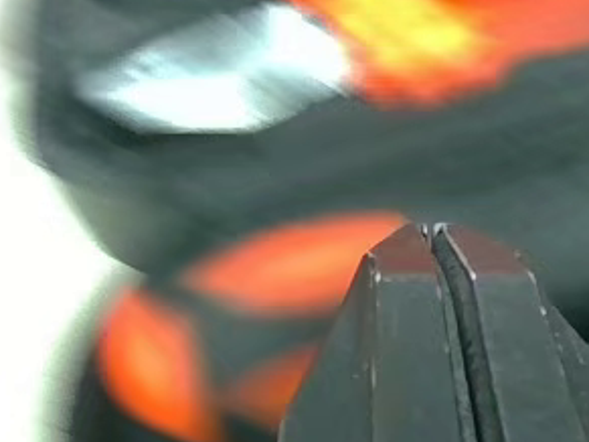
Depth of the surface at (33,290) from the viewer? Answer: Roughly 0.159 m
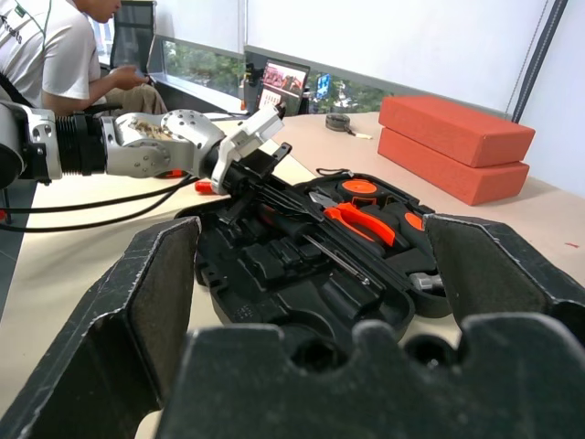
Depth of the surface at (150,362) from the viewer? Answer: Roughly 0.064 m
